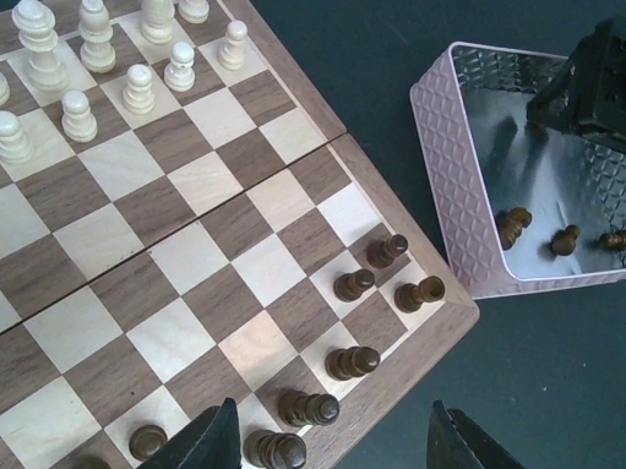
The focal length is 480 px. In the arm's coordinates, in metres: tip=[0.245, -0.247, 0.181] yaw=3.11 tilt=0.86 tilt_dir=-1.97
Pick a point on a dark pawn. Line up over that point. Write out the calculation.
Dark pawn: pixel (277, 452)
Going straight down, the gripper lands at: (216, 432)
Gap right in the image ~ 0.016 m
Gap up in the image ~ -0.006 m
Image right, in the arm's axes = (cos(yaw), sin(yaw)) = (cos(3.11), sin(3.11)) = (-1.000, 0.032)
Image up, in the arm's axes = (-sin(yaw), cos(yaw)) = (-0.032, -1.000)
Move = gap right * image right + gap up * image up = 0.016 * (-1.000, 0.032) + (-0.006) * (-0.032, -1.000) = (-0.016, 0.007) m
New position = tip + move = (0.245, -0.247) + (-0.016, 0.007) = (0.229, -0.240) m
Length of the move = sqrt((-0.016)**2 + 0.007**2) = 0.017 m
Lined up before the move (within 0.02 m)? 0.017 < 0.02, so yes
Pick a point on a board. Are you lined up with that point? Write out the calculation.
Board: pixel (87, 205)
Going straight down, the gripper lands at: (216, 432)
Gap right in the image ~ -0.072 m
Gap up in the image ~ 0.103 m
Image right, in the arm's axes = (cos(yaw), sin(yaw)) = (cos(3.11), sin(3.11)) = (-1.000, 0.032)
Image up, in the arm's axes = (-sin(yaw), cos(yaw)) = (-0.032, -1.000)
Move = gap right * image right + gap up * image up = -0.072 * (-1.000, 0.032) + 0.103 * (-0.032, -1.000) = (0.069, -0.105) m
New position = tip + move = (0.245, -0.247) + (0.069, -0.105) = (0.314, -0.352) m
Length of the move = sqrt(0.069**2 + (-0.105)**2) = 0.126 m
Lined up (within 0.02 m)? 0.126 >= 0.02, so no
